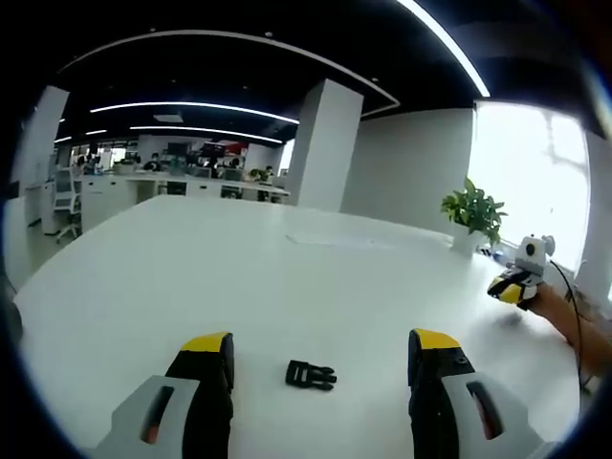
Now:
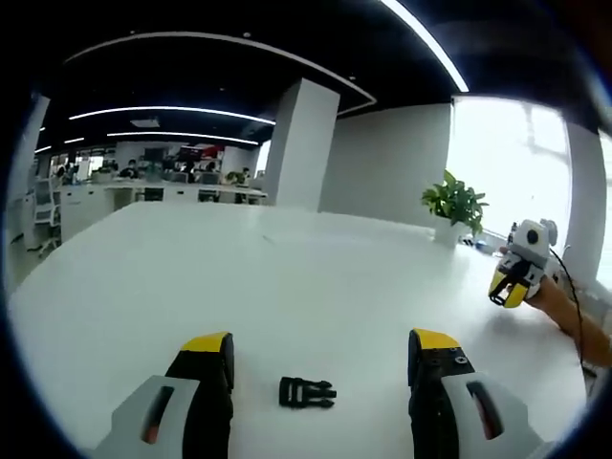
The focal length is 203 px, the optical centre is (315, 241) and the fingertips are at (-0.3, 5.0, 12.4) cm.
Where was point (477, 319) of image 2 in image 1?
[486, 326]
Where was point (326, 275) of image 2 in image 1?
[342, 276]
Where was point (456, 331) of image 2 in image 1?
[463, 335]
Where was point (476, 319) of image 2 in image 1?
[485, 326]
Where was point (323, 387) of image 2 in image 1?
[326, 372]
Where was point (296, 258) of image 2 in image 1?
[315, 258]
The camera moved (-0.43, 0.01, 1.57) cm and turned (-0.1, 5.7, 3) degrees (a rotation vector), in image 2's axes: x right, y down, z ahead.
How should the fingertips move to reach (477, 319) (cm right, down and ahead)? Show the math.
In image 1: (486, 326)
Lens distortion: too large to triangulate
Depth by eye ≈ 18.8 cm
Right of the camera ≈ 21.5 cm
Down from the camera ≈ 10.4 cm
Offset = (right, down, depth) − fingertips = (21.5, 10.4, 18.8) − (-0.3, 5.0, 12.4) = (21.8, 5.4, 6.4) cm
Would the fingertips close on that exact spot? no
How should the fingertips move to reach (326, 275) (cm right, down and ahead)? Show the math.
In image 1: (342, 276)
Lens distortion: small
Without the rotation = (342, 276) rotated by (0.1, -5.7, -3) degrees = (323, 274)
Disparity in x = 323 − 326 = -3 px, too small to triangulate
Depth by eye ≈ 27.1 cm
Right of the camera ≈ 1.5 cm
Down from the camera ≈ 4.7 cm
Offset = (right, down, depth) − fingertips = (1.5, 4.7, 27.1) − (-0.3, 5.0, 12.4) = (1.8, -0.3, 14.7) cm
Would the fingertips close on that exact spot? no
